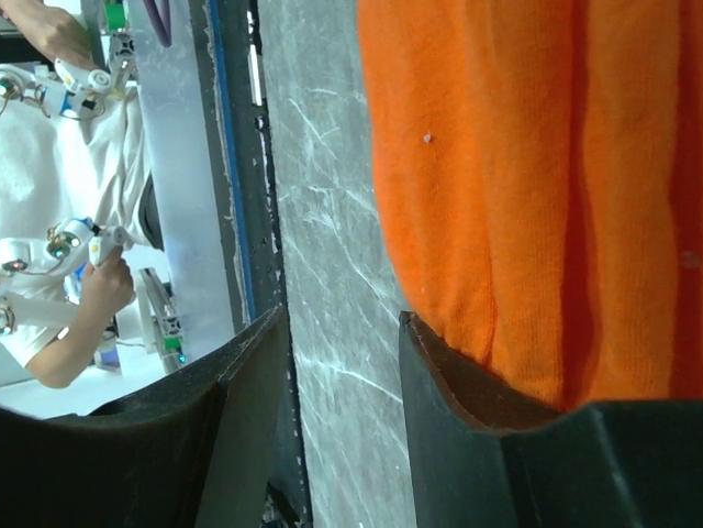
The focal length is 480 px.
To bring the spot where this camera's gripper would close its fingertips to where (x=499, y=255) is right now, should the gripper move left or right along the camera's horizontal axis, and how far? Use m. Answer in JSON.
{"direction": "right", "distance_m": 0.031}

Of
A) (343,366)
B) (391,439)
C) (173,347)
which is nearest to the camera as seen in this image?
(391,439)

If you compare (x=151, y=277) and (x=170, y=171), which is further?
(x=151, y=277)

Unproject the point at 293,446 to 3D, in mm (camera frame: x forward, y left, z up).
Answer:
(316, 38, -120)

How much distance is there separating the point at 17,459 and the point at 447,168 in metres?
0.095

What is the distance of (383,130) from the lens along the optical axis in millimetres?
129

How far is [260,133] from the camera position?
0.868 ft

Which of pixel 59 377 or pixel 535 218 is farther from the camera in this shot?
pixel 59 377

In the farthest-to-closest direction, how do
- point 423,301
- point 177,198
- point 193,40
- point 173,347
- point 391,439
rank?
point 173,347 → point 177,198 → point 193,40 → point 391,439 → point 423,301

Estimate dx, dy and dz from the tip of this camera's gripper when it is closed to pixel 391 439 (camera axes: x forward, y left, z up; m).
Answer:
(0.044, -0.020, -0.053)

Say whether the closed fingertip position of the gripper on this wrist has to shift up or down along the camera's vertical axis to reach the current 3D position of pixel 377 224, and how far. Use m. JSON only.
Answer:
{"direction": "up", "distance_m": 0.032}

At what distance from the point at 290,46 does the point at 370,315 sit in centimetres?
12.5

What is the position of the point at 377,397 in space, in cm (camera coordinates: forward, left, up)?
(19.9, -1.1, -5.6)

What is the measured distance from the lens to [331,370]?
0.782 feet

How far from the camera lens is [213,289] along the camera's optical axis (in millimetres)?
452

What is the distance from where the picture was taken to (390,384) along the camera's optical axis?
0.186 meters

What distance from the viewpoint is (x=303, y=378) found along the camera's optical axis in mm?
277

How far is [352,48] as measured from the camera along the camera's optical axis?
0.168 meters

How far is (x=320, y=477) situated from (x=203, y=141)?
0.255 meters

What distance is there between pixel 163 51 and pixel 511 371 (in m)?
0.484

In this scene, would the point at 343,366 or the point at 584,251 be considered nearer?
the point at 584,251

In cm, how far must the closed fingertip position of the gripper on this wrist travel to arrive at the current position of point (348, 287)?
5.4

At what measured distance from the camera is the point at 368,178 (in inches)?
6.82

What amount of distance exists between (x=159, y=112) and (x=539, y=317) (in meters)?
0.564

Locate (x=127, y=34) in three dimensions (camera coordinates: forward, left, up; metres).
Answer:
(0.660, 0.311, 0.318)

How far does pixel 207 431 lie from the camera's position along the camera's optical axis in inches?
2.84

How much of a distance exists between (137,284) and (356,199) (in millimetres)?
954
